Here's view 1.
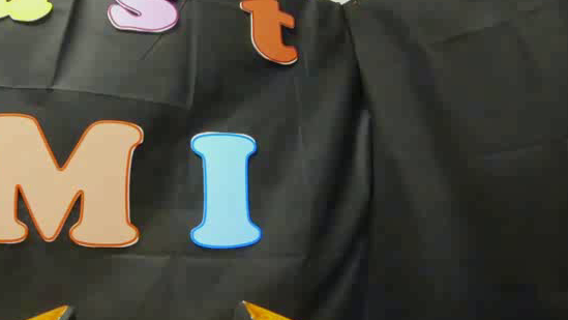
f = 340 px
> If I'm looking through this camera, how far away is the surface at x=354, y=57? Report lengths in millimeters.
Roughly 1174 mm.
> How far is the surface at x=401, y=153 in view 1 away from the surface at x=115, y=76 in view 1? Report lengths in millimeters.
Roughly 832 mm.
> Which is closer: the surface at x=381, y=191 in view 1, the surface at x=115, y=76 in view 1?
The surface at x=115, y=76 in view 1.
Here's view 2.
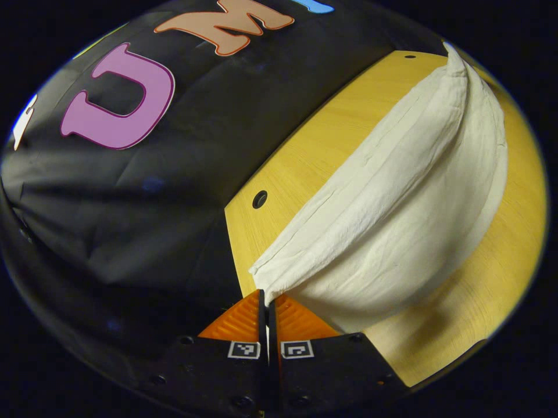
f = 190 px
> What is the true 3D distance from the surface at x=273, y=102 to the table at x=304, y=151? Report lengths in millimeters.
Roughly 180 mm.
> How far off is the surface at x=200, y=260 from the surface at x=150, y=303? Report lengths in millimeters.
Roughly 265 mm.
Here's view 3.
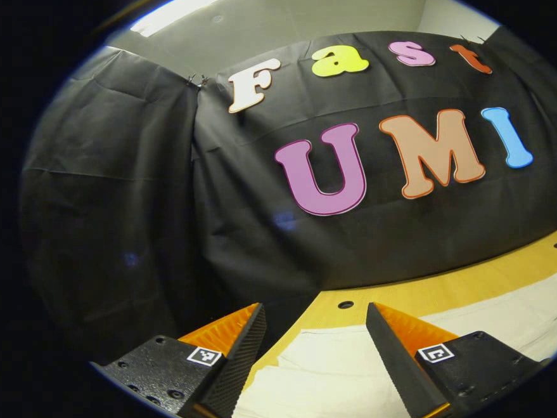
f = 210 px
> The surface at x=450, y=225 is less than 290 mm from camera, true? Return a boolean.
False
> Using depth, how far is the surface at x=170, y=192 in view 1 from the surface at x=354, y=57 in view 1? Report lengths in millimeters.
Roughly 876 mm.
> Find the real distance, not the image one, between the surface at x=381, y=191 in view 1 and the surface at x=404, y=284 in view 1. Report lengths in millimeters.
Roughly 320 mm.
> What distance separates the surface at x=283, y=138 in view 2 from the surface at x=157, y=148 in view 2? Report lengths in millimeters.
Roughly 358 mm.
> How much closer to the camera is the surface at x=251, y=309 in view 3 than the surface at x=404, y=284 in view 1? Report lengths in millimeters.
719 mm.
